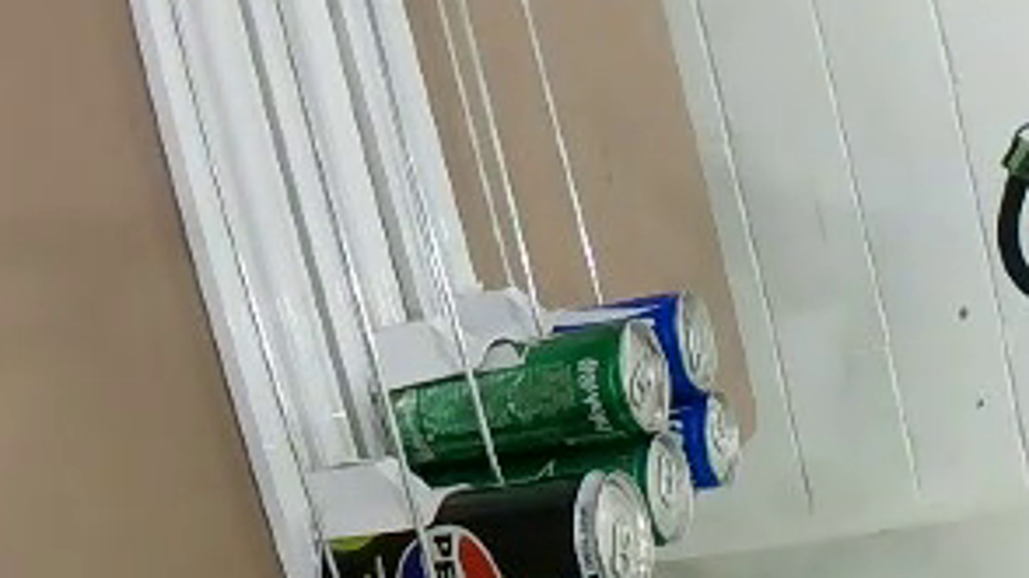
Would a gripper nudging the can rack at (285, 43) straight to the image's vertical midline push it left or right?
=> right
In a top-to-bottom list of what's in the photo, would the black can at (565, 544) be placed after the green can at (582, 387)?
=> yes
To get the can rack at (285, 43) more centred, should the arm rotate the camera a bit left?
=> yes
